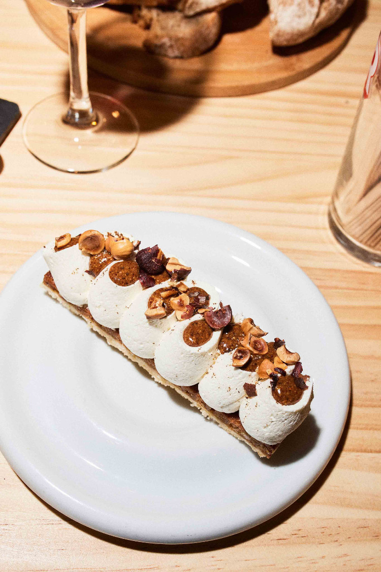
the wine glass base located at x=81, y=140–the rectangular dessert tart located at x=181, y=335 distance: 183 mm.
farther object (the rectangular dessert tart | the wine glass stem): The wine glass stem.
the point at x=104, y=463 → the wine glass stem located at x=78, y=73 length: 237 mm.
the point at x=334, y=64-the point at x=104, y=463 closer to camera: The point at x=104, y=463.
